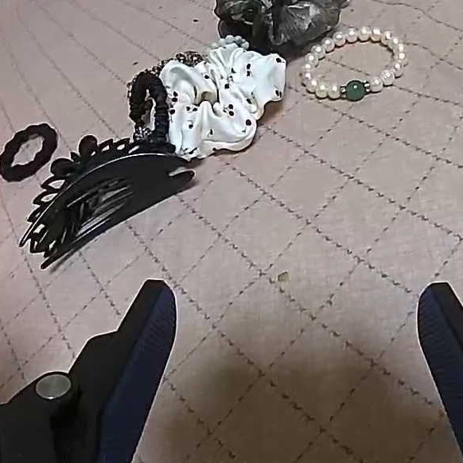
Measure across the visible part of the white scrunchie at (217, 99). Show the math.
True size ≈ 7.2 cm
Opposite edges: (170, 104), (283, 87)
Size in pixels = √((283 - 170)² + (104 - 87)²) = 114 px
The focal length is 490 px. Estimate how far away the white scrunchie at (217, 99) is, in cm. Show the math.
Distance = focal length × true size / size in pixels = 490 × 7.2 / 114 = 30.9 cm
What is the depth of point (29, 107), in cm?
40.2
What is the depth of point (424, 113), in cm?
26.5
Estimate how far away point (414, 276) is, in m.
0.203
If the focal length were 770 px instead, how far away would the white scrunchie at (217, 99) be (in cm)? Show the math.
Distance = focal length × true size / size in pixels = 770 × 7.2 / 114 = 48.6 cm
